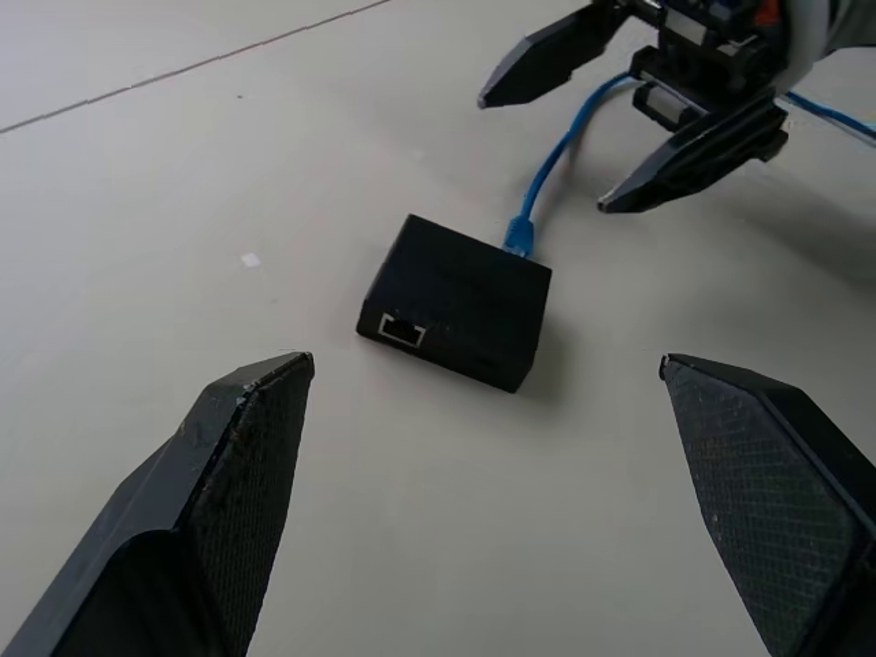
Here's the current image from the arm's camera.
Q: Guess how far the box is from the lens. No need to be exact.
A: 18 centimetres
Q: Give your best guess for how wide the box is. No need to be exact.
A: 6 centimetres
